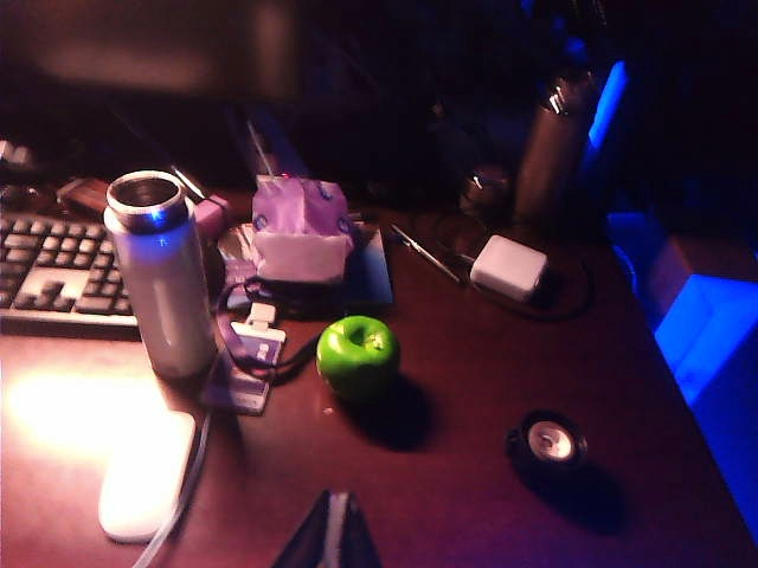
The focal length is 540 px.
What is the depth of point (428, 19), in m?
0.98
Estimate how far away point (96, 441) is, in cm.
48.0
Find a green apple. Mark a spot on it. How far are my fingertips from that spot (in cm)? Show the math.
Where the fingertips would meet: pixel (336, 500), depth ≈ 9.5 cm
Green apple: pixel (357, 349), depth ≈ 49.6 cm
Forward = object depth - fingertip depth = 49.6 - 9.5 = 40.1 cm
Right of the fingertips ≈ -2.0 cm
Down from the fingertips ≈ 2.2 cm
Straight-line distance = √(forward² + right² + down²) = √(40.1² + (-2.0)² + 2.2²) = 40.2 cm
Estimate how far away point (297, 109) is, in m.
0.97
